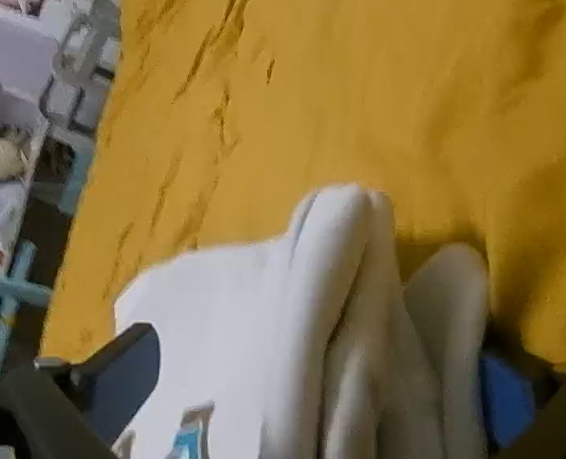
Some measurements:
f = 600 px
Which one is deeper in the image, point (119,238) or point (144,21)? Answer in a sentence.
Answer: The more distant is point (144,21).
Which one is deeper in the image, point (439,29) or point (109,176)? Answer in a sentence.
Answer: The more distant is point (109,176).
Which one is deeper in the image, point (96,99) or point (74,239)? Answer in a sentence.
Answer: The more distant is point (96,99).
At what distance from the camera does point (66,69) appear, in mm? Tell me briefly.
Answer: 1764 mm or so.
